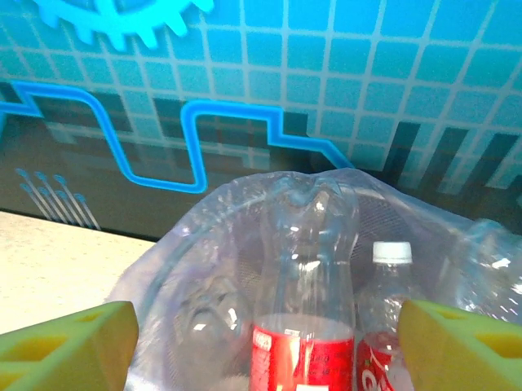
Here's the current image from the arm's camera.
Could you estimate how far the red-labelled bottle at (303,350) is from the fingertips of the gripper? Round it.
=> The gap is 12 centimeters.
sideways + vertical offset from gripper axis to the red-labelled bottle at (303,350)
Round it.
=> Shift 2 centimeters to the right and 10 centimeters down.
